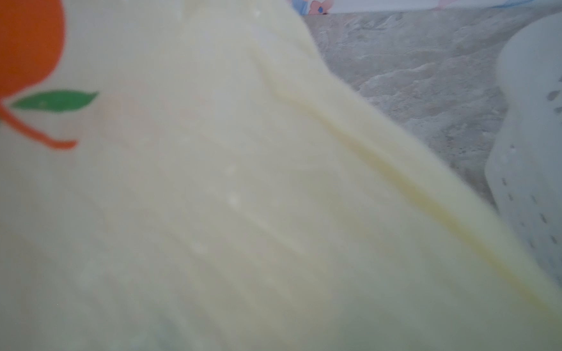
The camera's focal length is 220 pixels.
Given the point at <330, 0> and the point at <495, 163>, return the one closer to the camera.
Answer: The point at <495, 163>
Length of the straight line joining the point at <346, 316> and the point at <369, 63>? Measure in meters.
Answer: 0.299m
Going by depth from the camera, is the point at <351, 27> the nearer one relative to the point at <344, 293>? Reply YES or NO.
Answer: NO
Estimate the camera's range to the point at <349, 299>. Measure in meters.
Answer: 0.121m
From the camera, how far is the point at <346, 316>? Measure in meters.
Answer: 0.087m
Tell me the distance between the camera and the point at <369, 63>. Measure in meters.
Answer: 0.299m
